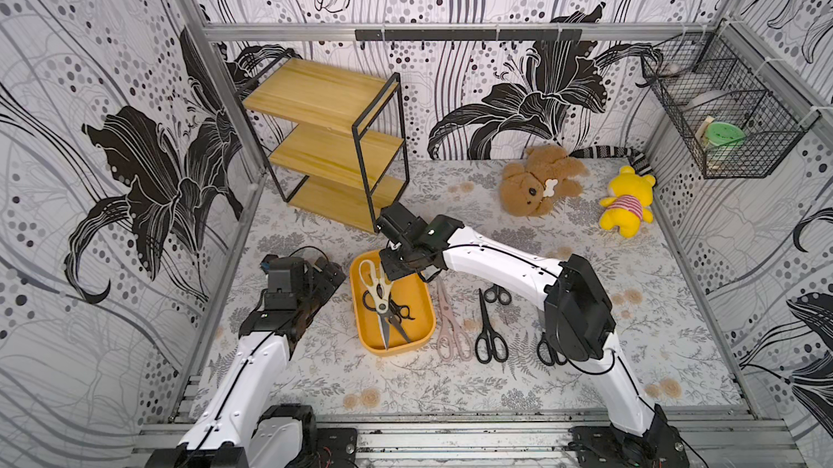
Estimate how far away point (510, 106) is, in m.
1.126
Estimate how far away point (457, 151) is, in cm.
125.1
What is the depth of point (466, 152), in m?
1.253
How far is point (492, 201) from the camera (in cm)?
114.6
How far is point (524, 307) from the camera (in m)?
0.939
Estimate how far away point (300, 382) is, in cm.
83.8
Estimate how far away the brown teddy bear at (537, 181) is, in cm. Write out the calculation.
True size: about 22.7 cm
Opposite edges: (500, 203), (574, 159)
Size in pixels = sqrt((574 - 500)^2 + (203 - 159)^2) = 86 px
Focal length: about 400 px
Depth = focal length * true size / size in pixels = 400 * 22.7 / 86 = 105.6 cm
